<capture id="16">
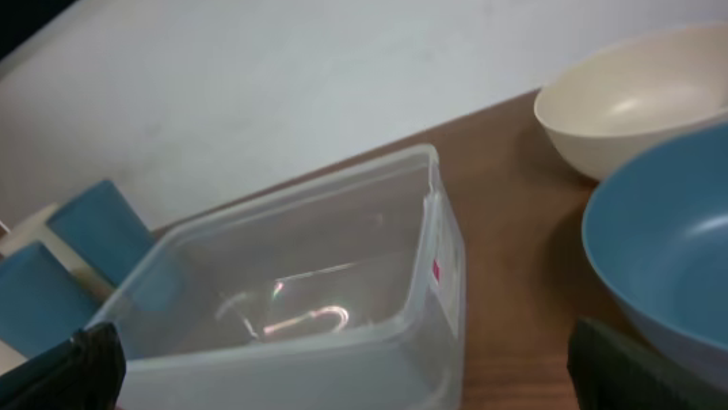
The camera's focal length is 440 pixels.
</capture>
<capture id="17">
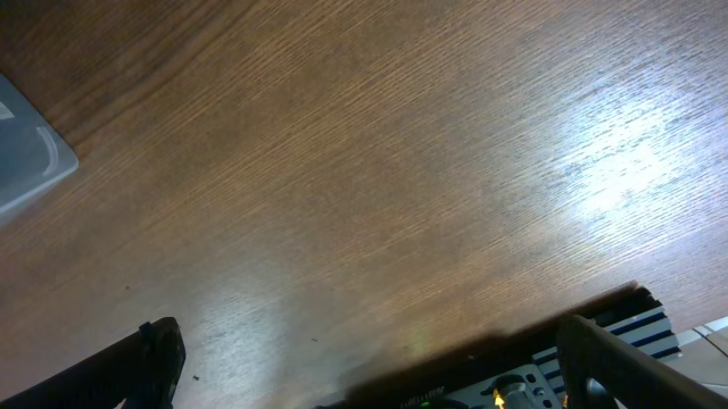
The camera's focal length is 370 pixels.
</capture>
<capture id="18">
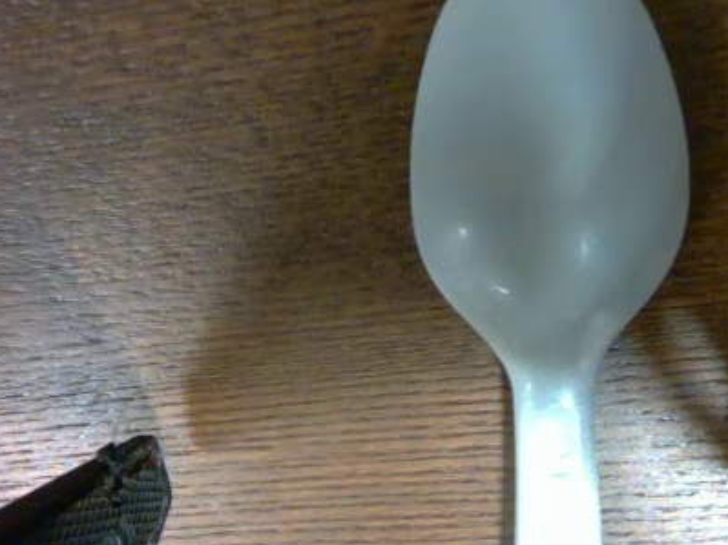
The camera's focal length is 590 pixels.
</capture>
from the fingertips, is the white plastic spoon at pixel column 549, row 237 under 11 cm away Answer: Yep
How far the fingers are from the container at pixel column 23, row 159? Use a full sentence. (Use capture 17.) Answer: The gap between the jaw tips and the container at pixel column 23, row 159 is about 29.0 cm.
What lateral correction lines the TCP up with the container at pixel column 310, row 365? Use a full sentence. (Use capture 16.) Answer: The left/right gap between the gripper fingers and the container at pixel column 310, row 365 measures 1.4 cm left.
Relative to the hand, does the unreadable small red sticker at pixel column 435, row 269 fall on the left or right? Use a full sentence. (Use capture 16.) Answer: Relative to the end effector, the unreadable small red sticker at pixel column 435, row 269 falls on the right.
